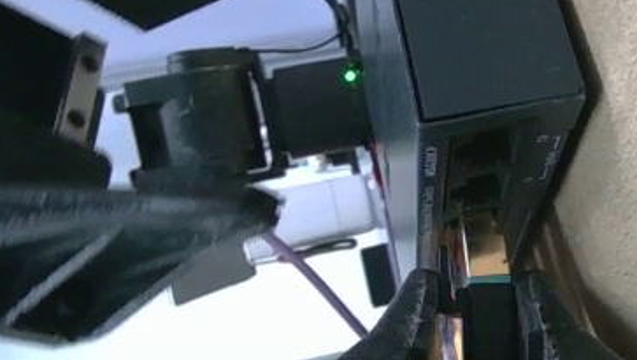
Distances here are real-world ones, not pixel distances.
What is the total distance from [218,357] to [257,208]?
2.29 m

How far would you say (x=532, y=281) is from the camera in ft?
0.41

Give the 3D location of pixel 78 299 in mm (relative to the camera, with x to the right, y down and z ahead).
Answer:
(-62, 32, 220)

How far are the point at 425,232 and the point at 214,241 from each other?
0.06 metres

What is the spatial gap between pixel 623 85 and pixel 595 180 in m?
0.02

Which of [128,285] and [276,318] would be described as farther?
[276,318]

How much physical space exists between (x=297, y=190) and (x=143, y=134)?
1.511ft

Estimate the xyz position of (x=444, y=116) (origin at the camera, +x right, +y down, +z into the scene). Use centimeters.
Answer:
(1.8, -0.9, 10.6)

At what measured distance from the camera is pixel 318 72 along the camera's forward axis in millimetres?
508

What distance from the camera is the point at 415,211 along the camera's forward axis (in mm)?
142

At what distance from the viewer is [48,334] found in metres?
0.22

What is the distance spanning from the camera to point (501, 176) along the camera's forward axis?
0.13m

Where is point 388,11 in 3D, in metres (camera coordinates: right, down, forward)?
(0.011, -0.026, 0.120)

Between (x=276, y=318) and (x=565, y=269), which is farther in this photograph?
(x=276, y=318)

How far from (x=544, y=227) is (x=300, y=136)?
1.178 ft

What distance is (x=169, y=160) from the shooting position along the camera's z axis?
1.613ft

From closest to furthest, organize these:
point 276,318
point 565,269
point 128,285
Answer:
point 565,269
point 128,285
point 276,318

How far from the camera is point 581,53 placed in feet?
0.37

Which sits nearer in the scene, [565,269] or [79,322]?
[565,269]

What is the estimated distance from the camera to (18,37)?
26.0 centimetres

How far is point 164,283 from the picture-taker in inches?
8.49

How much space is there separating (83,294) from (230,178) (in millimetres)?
274

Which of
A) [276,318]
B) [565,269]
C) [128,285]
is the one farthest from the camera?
[276,318]
